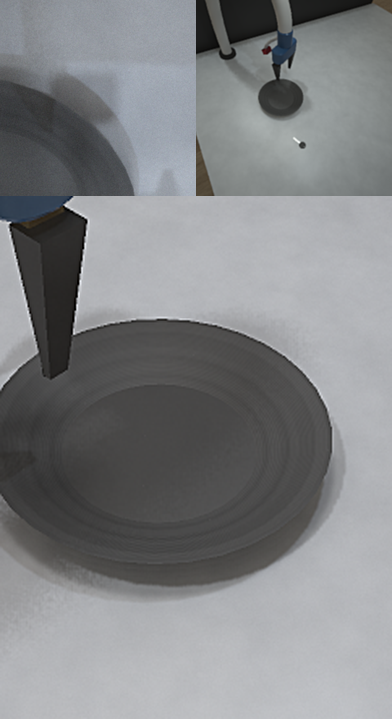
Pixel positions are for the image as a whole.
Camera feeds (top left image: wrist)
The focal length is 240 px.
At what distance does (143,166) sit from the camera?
0.552 ft

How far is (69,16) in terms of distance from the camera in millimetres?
139

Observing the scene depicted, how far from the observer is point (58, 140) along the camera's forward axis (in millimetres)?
155

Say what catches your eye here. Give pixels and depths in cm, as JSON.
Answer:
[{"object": "plate", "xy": [25, 164], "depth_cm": 17.0}]

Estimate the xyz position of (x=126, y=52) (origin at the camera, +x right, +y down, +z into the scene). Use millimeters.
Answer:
(17, -28, 144)

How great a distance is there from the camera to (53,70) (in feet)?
0.492

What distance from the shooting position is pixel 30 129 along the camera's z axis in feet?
0.512

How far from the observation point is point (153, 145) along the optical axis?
16.2 centimetres

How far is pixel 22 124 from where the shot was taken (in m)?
0.154

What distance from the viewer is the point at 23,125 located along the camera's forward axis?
0.155 m
